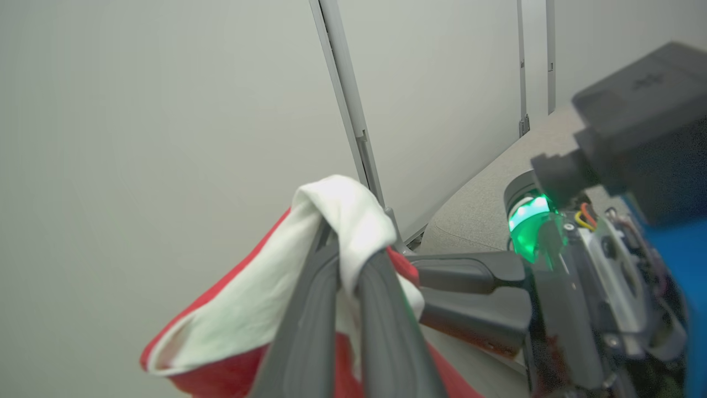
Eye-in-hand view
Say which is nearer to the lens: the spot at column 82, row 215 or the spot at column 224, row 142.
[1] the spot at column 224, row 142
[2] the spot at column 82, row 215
2
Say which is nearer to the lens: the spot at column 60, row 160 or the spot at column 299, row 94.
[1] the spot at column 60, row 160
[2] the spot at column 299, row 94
1
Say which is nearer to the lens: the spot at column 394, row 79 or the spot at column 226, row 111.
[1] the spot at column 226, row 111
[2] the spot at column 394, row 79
1
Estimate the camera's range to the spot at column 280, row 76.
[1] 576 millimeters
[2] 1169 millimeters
1
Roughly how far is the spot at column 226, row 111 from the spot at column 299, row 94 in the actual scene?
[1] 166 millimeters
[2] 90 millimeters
1
